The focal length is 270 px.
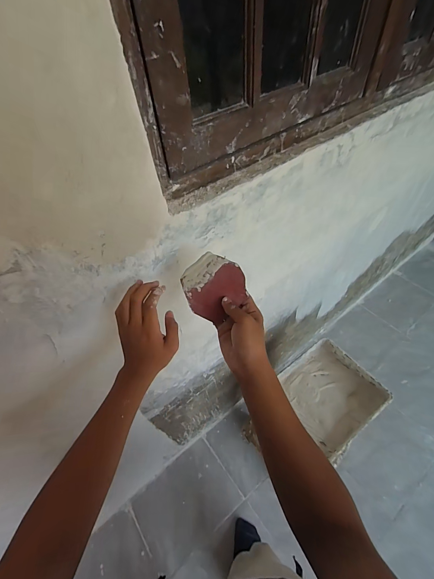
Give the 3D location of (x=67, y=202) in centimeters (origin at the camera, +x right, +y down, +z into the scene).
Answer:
(-17.7, -10.2, 32.5)

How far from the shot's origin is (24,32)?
22.9 centimetres

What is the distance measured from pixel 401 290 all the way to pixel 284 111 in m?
1.472

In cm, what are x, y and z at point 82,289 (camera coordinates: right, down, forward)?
(-20.2, 0.0, 41.1)

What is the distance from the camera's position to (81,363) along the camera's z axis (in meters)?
0.514

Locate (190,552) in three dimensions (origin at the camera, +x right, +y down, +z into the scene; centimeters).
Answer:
(-9.7, 98.2, 102.5)

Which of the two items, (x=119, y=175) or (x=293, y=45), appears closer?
(x=119, y=175)

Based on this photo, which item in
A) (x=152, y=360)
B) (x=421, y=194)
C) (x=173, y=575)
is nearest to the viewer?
(x=152, y=360)

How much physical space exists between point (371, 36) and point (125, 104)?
51.5 centimetres

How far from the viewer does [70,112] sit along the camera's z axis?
27.9 centimetres

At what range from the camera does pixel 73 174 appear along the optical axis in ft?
1.025

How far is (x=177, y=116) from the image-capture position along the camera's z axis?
381 millimetres

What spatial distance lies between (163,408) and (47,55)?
2.768ft

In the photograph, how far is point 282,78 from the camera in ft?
1.516

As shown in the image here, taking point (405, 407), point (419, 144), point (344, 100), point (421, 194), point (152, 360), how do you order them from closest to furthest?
point (152, 360) < point (344, 100) < point (419, 144) < point (421, 194) < point (405, 407)

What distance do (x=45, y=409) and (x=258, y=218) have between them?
0.560 m

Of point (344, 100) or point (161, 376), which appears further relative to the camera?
point (161, 376)

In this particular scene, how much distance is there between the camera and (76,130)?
11.46 inches

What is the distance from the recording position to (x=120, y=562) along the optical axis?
1021 mm

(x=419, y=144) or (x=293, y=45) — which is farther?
(x=419, y=144)

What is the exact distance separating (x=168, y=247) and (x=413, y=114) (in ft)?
2.389

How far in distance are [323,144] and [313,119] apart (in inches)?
2.02

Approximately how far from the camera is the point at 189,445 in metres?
1.255
